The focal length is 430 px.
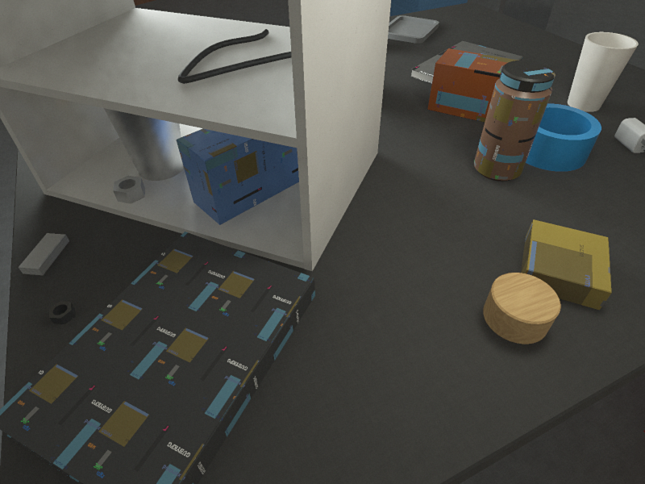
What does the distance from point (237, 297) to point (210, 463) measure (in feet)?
0.451

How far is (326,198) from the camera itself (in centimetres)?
43.8

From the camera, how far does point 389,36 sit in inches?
37.19

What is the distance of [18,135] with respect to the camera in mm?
499

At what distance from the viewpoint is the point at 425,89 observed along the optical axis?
0.766 m

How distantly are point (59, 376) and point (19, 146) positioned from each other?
311mm

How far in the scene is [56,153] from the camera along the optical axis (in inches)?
21.71

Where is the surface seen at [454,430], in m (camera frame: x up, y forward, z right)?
(-0.146, 0.335, 0.102)

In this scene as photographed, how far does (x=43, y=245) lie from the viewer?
47.2 centimetres

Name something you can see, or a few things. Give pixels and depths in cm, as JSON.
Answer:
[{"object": "nut", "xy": [129, 189], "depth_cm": 52.0}, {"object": "cylinder", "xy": [521, 307], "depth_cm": 37.8}, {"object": "box", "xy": [464, 83], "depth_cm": 65.5}]

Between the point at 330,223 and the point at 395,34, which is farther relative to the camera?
the point at 395,34

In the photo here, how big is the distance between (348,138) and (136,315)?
0.272 meters

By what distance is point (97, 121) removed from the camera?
23.56 inches

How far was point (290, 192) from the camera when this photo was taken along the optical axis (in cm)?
54.1

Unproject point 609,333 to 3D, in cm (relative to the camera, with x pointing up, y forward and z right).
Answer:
(-8.4, 39.7, 26.4)

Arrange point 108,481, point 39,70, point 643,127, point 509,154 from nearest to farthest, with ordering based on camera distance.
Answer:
point 108,481
point 39,70
point 509,154
point 643,127

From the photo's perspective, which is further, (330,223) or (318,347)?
(330,223)

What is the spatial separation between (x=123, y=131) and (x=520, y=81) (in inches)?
17.90
